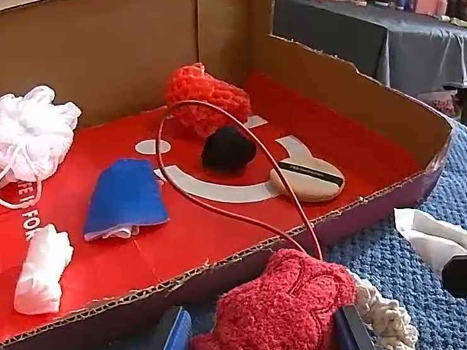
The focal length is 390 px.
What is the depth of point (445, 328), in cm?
19.5
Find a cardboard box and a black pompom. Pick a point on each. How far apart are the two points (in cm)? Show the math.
Cardboard box: at (109, 46), depth ≈ 32.6 cm
Black pompom: at (229, 149), depth ≈ 28.6 cm
Offset across the image ≈ 16.4 cm
Depth offset = 32.6 - 28.6 = 4.0 cm
Total distance = sqrt(offset across the image^2 + depth offset^2) = sqrt(16.4^2 + 4.0^2) = 16.9 cm
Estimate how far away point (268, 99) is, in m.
0.402
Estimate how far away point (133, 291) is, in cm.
20.0
